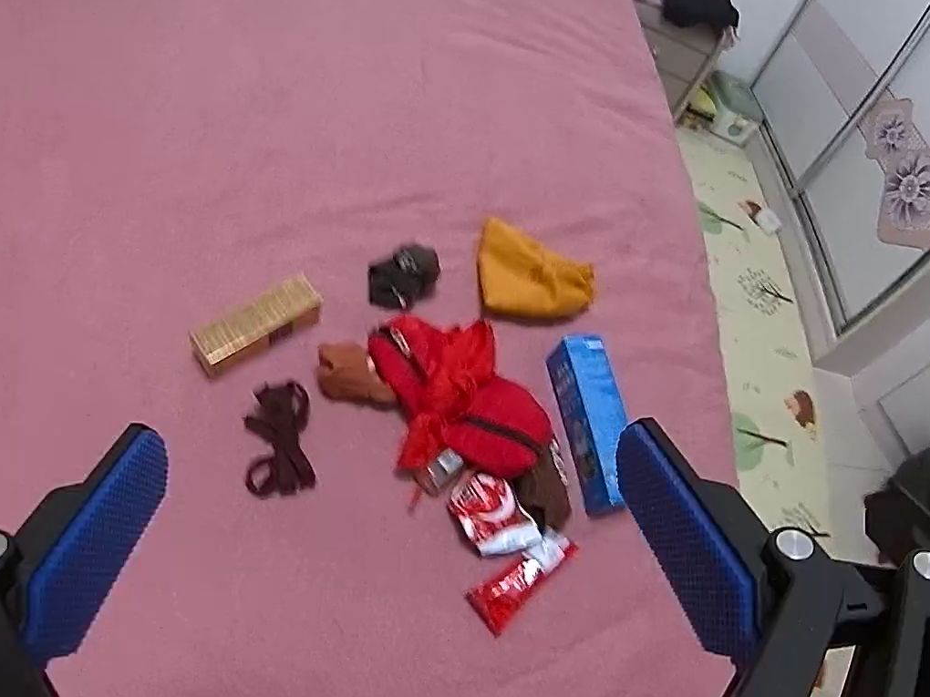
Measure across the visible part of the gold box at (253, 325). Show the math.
Actual size ~ 12.9 cm
Opposite edges: (195, 359), (315, 291)
Size in the image = sqrt((315 - 195)**2 + (359 - 291)**2) = 138 px
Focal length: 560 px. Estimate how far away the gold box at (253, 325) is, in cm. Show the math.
Distance = focal length * actual size / size in the image = 560 * 12.9 / 138 = 52.3 cm
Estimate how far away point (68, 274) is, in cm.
51.3
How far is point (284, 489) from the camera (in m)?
0.43
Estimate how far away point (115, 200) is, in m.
0.58
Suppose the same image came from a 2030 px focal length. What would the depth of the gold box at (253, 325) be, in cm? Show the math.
Distance = focal length * actual size / size in the image = 2030 * 12.9 / 138 = 189.8 cm
